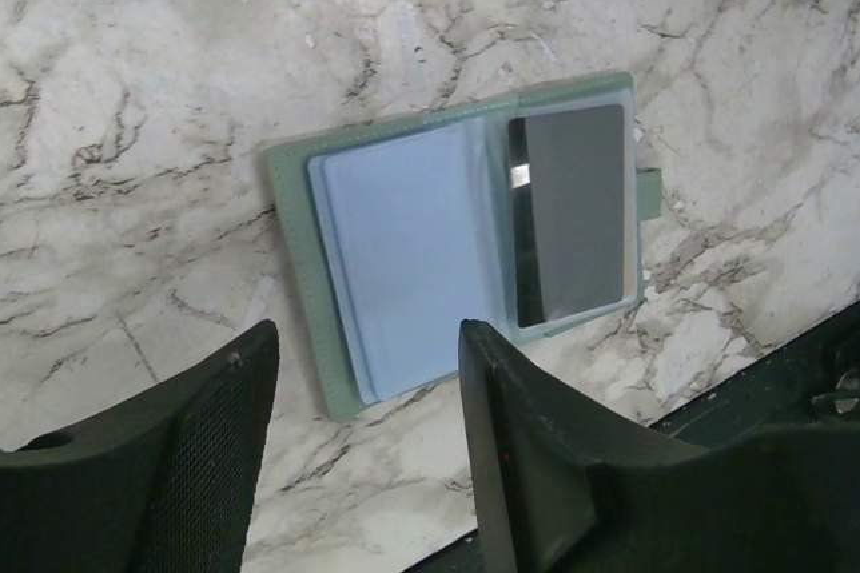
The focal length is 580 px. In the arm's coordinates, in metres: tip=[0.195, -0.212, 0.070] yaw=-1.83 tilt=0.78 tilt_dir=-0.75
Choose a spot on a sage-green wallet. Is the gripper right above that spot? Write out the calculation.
Sage-green wallet: pixel (294, 199)
Spot straight below the gripper: (306, 285)
Offset right in the image ≈ -0.004 m
Offset up in the image ≈ 0.029 m
Image right, in the arm's axes = (cos(yaw), sin(yaw)) = (cos(-1.83), sin(-1.83)) = (-0.256, -0.967)
Image up, in the arm's axes = (-sin(yaw), cos(yaw)) = (0.967, -0.256)
Move = offset right * image right + offset up * image up = -0.004 * (-0.256, -0.967) + 0.029 * (0.967, -0.256) = (0.029, -0.004) m
New position = tip + move = (0.195, -0.212) + (0.029, -0.004) = (0.224, -0.216) m
Distance to move = sqrt(0.029^2 + (-0.004)^2) = 0.029 m
Lined up (within 0.02 m)? 0.029 >= 0.02, so no
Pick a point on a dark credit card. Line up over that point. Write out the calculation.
Dark credit card: pixel (577, 213)
Spot straight below the gripper: (306, 285)
Offset right in the image ≈ 0.112 m
Offset up in the image ≈ 0.019 m
Image right, in the arm's axes = (cos(yaw), sin(yaw)) = (cos(-1.83), sin(-1.83)) = (-0.256, -0.967)
Image up, in the arm's axes = (-sin(yaw), cos(yaw)) = (0.967, -0.256)
Move = offset right * image right + offset up * image up = 0.112 * (-0.256, -0.967) + 0.019 * (0.967, -0.256) = (-0.010, -0.113) m
New position = tip + move = (0.195, -0.212) + (-0.010, -0.113) = (0.185, -0.325) m
Distance to move = sqrt((-0.010)^2 + (-0.113)^2) = 0.113 m
Lined up to begin with (within 0.02 m)? 0.113 >= 0.02, so no
